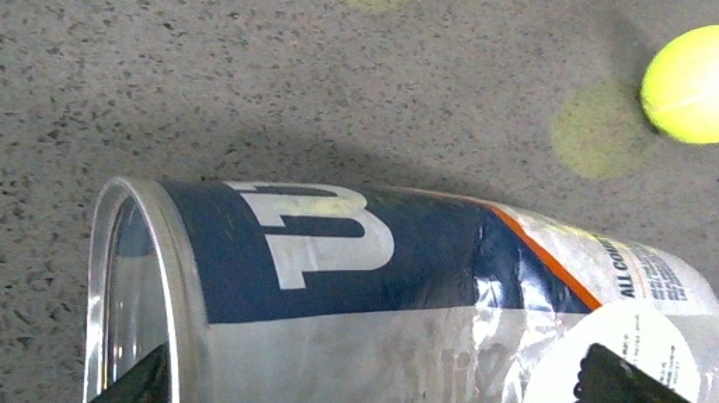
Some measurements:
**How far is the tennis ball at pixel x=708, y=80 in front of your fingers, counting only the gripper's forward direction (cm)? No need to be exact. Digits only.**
24

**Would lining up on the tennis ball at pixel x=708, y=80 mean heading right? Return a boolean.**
true

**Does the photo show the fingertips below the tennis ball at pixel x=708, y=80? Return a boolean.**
true

